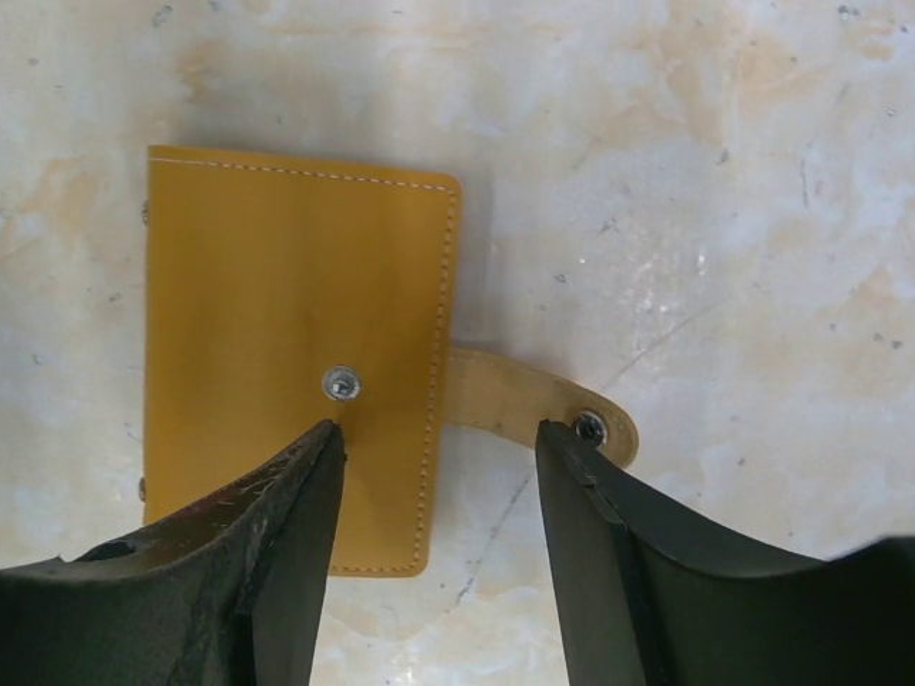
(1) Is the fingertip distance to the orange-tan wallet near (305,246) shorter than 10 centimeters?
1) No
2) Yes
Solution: 2) Yes
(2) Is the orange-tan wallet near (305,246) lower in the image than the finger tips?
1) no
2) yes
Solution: 1) no
